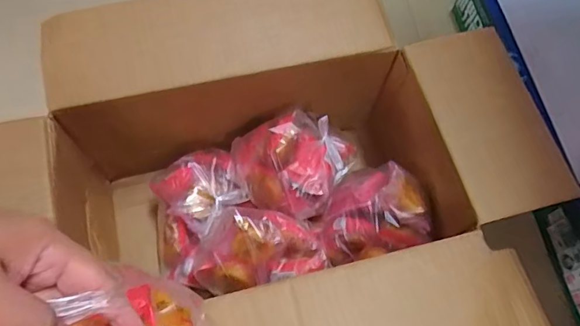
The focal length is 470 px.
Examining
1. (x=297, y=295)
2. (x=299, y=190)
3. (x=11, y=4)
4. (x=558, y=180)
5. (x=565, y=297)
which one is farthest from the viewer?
(x=11, y=4)

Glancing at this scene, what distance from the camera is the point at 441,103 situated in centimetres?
59.4

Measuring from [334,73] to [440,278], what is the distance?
296 mm

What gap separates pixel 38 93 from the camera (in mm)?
886

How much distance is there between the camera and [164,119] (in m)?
0.628

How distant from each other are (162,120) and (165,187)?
92 mm

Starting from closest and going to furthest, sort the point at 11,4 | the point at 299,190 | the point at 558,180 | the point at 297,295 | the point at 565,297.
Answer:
the point at 297,295, the point at 558,180, the point at 299,190, the point at 565,297, the point at 11,4

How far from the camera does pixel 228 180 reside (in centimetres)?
66.9

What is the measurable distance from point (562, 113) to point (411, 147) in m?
0.280

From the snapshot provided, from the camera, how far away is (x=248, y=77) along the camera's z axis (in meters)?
0.590

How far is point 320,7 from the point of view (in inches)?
24.43

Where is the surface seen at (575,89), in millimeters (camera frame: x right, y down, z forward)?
(446, -115, 730)

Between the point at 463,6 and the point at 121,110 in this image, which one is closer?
the point at 121,110

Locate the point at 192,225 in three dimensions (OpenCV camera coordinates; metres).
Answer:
(-0.135, 0.087, 0.645)

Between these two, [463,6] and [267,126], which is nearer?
[267,126]

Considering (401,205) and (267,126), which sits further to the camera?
(267,126)

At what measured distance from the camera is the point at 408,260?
0.487 meters

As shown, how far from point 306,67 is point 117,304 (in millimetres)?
405

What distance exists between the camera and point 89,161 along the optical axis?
66.4 cm

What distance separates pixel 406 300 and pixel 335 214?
0.186 m

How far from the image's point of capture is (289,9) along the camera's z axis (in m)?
0.611

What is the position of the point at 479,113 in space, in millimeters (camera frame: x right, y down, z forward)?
(237, -62, 586)

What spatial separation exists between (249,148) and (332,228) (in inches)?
6.43
